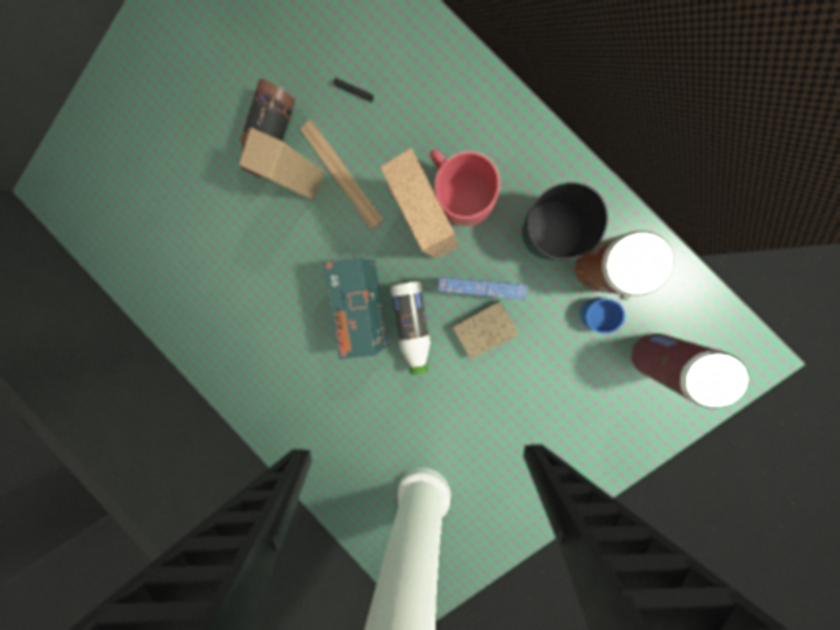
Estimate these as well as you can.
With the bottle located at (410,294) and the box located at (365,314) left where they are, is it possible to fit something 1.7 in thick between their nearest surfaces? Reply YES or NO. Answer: NO
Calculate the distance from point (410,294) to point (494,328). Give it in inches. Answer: around 5.4 in
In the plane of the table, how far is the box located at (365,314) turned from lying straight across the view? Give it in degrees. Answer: around 82°
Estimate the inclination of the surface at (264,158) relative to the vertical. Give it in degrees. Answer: around 90°
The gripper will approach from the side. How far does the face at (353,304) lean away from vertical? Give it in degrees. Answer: around 90°
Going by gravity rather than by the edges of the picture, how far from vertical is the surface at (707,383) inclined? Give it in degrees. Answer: around 90°
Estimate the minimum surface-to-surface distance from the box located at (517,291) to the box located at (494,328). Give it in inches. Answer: around 0.3 in
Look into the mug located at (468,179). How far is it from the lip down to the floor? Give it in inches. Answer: around 2.8 in
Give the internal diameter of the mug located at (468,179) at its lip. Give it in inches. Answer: around 3.1 in
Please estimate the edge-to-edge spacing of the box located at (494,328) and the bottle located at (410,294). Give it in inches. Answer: around 1.5 in
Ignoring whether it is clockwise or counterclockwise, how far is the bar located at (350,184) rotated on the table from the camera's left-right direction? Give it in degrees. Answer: around 54°
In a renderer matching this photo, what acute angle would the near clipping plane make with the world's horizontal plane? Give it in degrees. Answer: around 11°
